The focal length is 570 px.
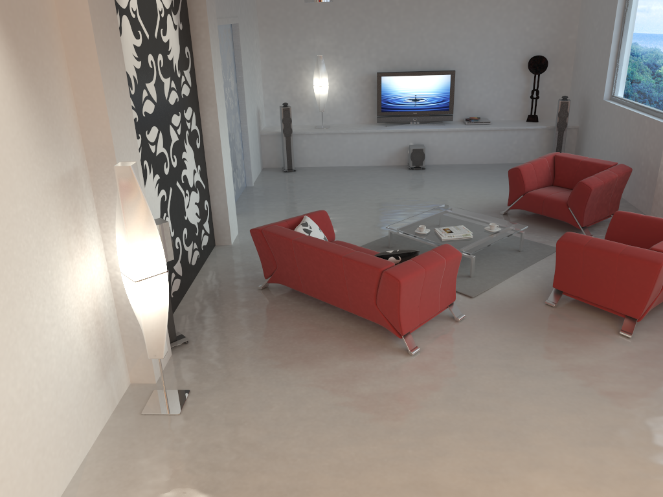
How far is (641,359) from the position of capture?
450cm

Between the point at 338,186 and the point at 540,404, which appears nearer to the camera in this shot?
the point at 540,404

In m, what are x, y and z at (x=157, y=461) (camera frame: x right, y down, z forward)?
(-1.10, 1.35, 3.64)

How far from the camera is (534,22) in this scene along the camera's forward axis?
982 centimetres

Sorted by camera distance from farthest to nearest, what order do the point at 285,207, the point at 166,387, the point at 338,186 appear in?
1. the point at 338,186
2. the point at 285,207
3. the point at 166,387

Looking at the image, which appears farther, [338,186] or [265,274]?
[338,186]

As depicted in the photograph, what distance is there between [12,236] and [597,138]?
8609mm

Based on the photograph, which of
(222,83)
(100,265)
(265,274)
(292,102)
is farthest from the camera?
(292,102)

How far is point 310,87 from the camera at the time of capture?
10409 mm

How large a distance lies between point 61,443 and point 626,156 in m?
7.79

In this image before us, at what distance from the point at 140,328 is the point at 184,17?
337 centimetres

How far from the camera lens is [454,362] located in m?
4.55

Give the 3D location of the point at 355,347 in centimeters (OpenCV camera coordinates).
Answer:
(20, 82, 480)

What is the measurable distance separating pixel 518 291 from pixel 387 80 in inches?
222

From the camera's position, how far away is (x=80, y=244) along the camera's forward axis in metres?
3.66

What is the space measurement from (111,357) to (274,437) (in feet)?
4.32

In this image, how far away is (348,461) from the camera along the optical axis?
11.8ft

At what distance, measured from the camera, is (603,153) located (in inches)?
348

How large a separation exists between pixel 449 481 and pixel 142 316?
7.18 ft

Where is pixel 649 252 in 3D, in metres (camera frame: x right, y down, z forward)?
(2.57, 0.03, 4.63)

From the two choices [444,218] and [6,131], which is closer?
[6,131]

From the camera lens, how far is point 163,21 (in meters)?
5.24

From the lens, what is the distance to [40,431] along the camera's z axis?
3189mm
